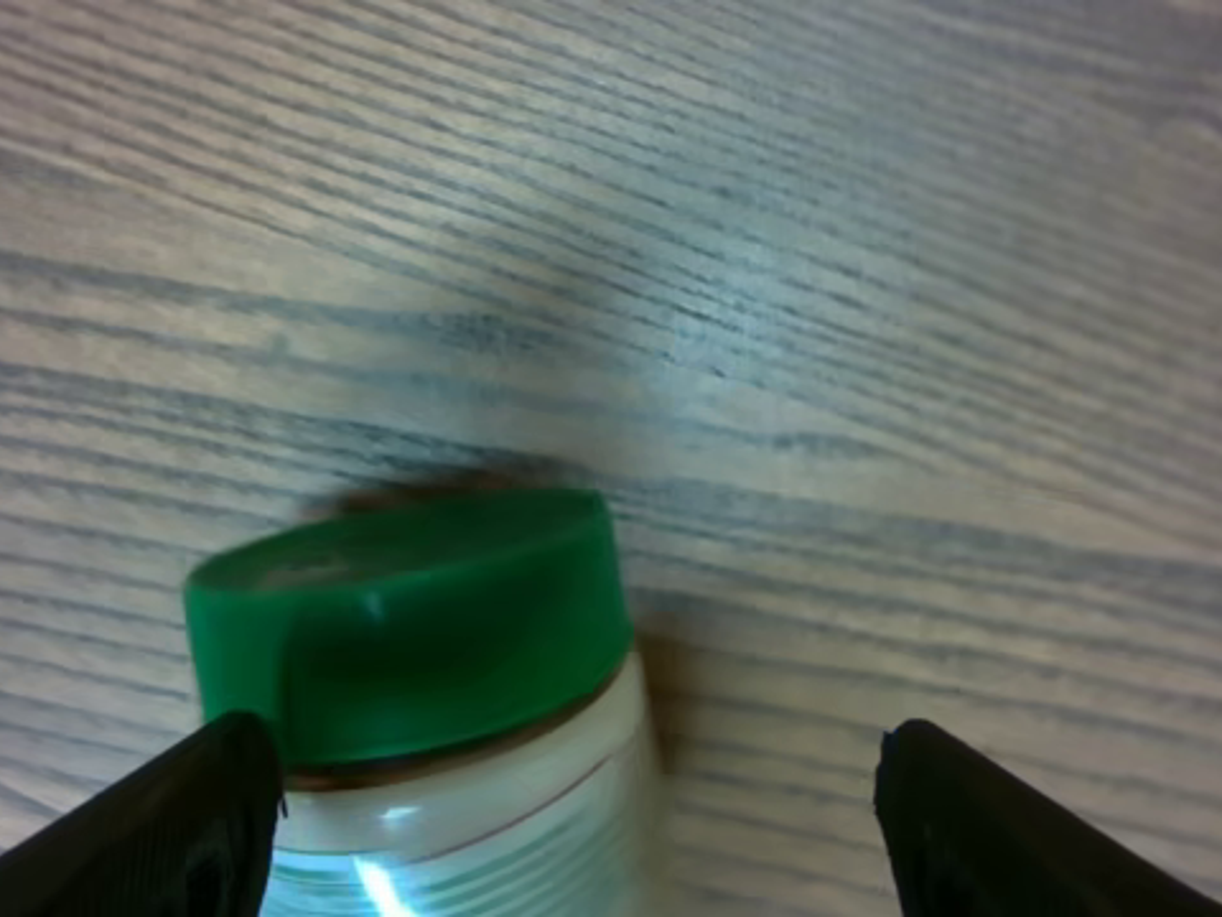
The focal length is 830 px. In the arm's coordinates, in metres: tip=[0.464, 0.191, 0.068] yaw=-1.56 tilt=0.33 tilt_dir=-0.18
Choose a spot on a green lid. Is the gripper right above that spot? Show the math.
Green lid: at (403, 627)
Spot straight below the gripper: (572, 659)
Offset right in the image: about -0.025 m
Offset up in the image: about 0.008 m
Image right, in the arm's axes = (cos(yaw), sin(yaw)) = (cos(-1.56), sin(-1.56)) = (0.011, -1.000)
Image up, in the arm's axes = (-sin(yaw), cos(yaw)) = (1.000, 0.011)
Move = offset right * image right + offset up * image up = -0.025 * (0.011, -1.000) + 0.008 * (1.000, 0.011) = (0.008, 0.025) m
New position = tip + move = (0.464, 0.191) + (0.008, 0.025) = (0.472, 0.216) m
Distance to move = sqrt(0.008^2 + 0.025^2) = 0.026 m
Lined up (within 0.02 m)? 0.026 >= 0.02, so no
